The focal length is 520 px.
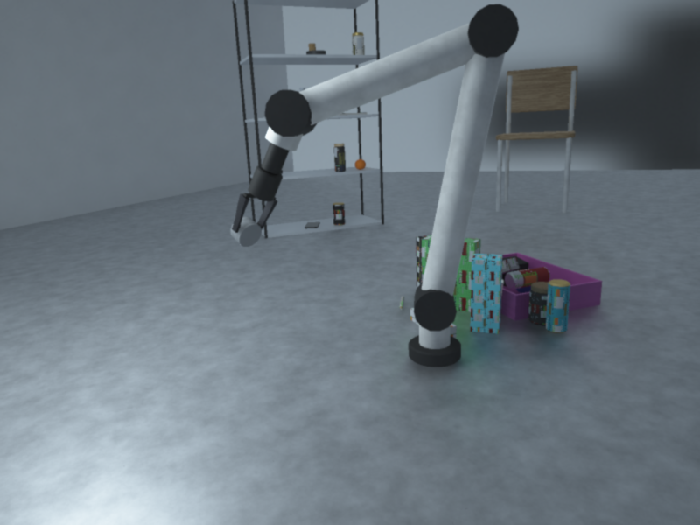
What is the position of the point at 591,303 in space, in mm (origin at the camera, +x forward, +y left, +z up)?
(1522, -712, -120)

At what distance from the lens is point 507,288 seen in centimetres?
171.7

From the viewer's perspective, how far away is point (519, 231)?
2.595 meters

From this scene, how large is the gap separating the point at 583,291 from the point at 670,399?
524 mm

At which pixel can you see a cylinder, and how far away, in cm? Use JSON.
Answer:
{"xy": [247, 232], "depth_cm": 120.6}

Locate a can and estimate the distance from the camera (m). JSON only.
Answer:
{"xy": [557, 305], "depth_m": 1.324}

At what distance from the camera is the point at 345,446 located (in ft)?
2.985

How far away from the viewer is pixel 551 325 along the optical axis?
1346mm

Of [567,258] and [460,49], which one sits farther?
[567,258]

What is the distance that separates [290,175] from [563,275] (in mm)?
1552

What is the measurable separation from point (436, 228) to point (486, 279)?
0.893ft

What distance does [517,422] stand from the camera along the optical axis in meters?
0.960

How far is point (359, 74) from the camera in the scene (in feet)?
3.486

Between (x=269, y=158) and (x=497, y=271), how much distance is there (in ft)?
2.083

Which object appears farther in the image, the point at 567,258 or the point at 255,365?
the point at 567,258

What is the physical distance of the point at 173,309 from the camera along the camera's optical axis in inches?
65.64

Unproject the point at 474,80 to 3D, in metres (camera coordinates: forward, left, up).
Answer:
(1.045, -0.253, 0.370)

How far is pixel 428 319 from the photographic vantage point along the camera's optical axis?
1171 mm

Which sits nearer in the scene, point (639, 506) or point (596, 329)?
point (639, 506)
